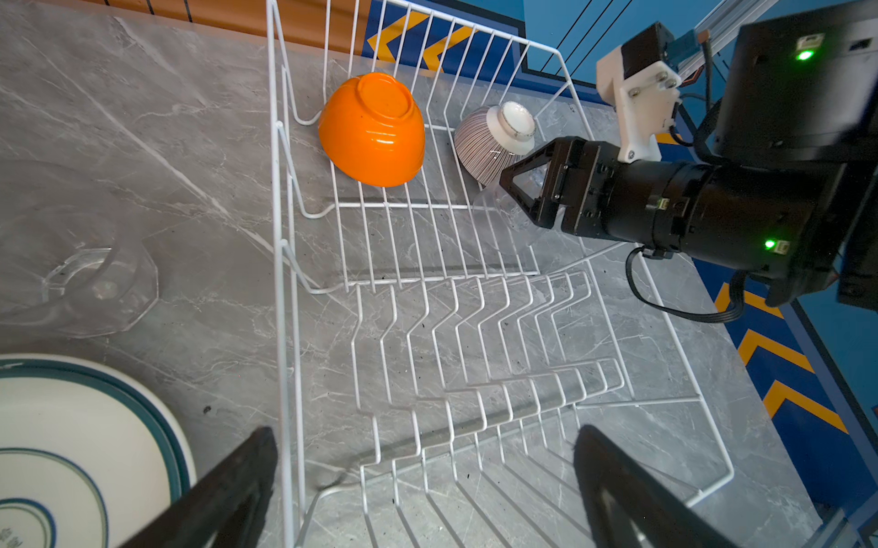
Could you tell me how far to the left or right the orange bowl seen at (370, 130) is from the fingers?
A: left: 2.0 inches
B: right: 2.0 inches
A
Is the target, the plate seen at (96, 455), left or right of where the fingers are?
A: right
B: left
B
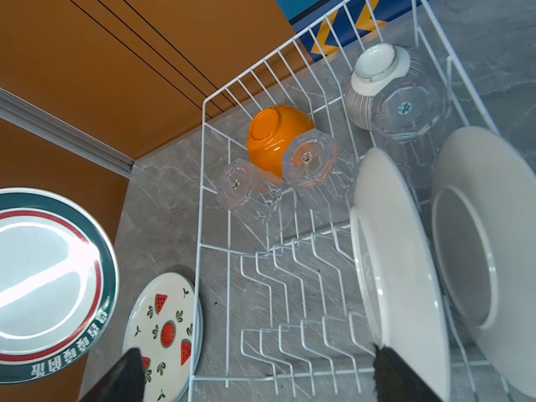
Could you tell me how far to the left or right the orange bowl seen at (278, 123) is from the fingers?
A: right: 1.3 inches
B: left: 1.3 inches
A
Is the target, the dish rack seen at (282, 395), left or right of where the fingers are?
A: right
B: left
A
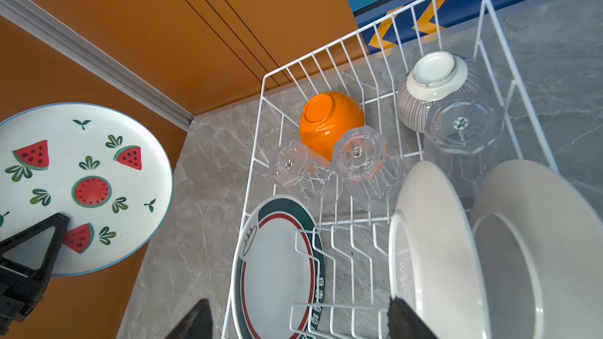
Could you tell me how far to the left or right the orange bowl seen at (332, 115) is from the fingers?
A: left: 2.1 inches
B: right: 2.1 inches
B
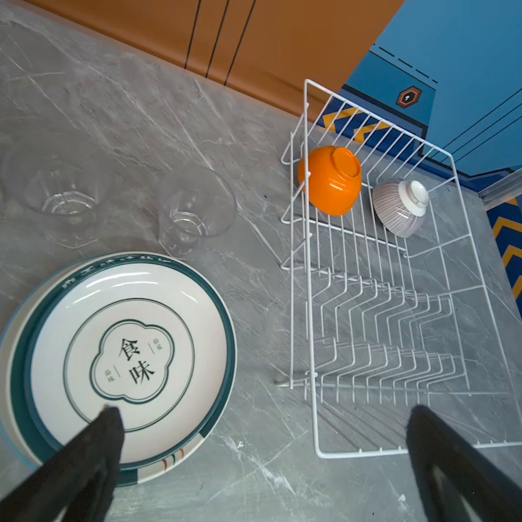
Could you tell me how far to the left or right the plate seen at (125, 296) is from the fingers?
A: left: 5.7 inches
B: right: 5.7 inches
A
